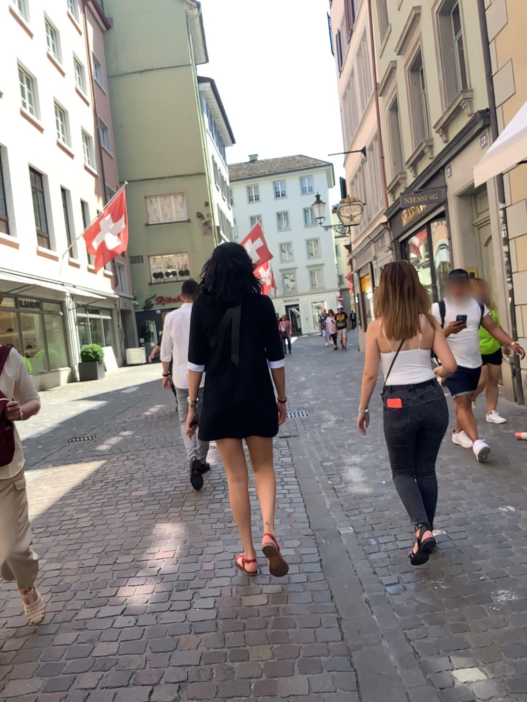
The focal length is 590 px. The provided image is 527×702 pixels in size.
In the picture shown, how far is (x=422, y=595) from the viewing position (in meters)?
2.69

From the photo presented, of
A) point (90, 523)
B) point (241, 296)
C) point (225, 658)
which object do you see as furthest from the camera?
point (90, 523)

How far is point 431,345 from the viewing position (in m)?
3.05

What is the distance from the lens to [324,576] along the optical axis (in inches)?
118

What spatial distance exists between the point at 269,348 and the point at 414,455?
3.13ft

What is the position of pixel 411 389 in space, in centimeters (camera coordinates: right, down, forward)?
(76, 21, 304)

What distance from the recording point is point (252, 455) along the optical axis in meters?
3.09

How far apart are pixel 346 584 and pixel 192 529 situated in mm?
1239

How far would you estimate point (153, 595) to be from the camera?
2.89 metres

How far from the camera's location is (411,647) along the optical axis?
2303 mm

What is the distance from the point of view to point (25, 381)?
2.61 metres

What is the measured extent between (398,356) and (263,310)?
739mm

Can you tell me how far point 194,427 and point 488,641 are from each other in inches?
64.8

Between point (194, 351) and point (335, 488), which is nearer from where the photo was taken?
point (194, 351)

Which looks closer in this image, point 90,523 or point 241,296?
point 241,296

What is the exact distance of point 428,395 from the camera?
3039mm

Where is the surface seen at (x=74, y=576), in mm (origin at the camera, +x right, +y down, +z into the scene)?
(-1029, 1227, 3188)

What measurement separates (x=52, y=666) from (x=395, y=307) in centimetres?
223

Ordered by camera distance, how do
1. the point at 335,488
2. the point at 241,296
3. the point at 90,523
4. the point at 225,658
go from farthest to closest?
the point at 335,488 → the point at 90,523 → the point at 241,296 → the point at 225,658

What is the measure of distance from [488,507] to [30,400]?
2784mm

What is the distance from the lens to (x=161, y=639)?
2.47m

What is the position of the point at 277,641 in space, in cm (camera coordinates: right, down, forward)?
(5, 119, 241)
